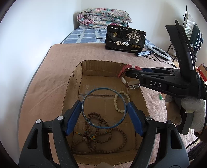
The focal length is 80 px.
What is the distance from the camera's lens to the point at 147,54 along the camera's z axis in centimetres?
45.8

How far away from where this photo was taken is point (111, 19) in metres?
0.82

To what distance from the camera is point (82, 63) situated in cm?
24.4

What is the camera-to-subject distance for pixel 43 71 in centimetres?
27.7

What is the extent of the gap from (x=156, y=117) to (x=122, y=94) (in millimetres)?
142

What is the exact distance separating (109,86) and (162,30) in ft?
6.93

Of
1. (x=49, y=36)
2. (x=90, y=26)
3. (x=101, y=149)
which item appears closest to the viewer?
(x=101, y=149)

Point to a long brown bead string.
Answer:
[98, 134]

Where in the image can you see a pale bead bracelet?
(119, 101)

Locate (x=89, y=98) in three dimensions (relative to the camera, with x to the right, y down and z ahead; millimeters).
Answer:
(-42, 50, 222)

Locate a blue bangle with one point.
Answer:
(104,108)

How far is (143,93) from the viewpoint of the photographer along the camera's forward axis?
0.848 ft

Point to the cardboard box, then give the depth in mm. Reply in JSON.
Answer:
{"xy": [76, 80], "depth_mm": 225}

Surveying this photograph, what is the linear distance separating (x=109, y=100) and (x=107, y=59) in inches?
8.45

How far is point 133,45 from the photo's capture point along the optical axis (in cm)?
41.4

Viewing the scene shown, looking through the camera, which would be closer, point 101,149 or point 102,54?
point 101,149

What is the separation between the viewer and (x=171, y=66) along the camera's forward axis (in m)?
0.45

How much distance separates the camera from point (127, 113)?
0.663ft

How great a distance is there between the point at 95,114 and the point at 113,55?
31.9cm

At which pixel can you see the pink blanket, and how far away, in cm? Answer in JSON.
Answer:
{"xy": [54, 67], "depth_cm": 29.8}

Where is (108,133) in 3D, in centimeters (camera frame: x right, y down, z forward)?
(1.0, 12.3, 16.1)

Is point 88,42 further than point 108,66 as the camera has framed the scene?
Yes
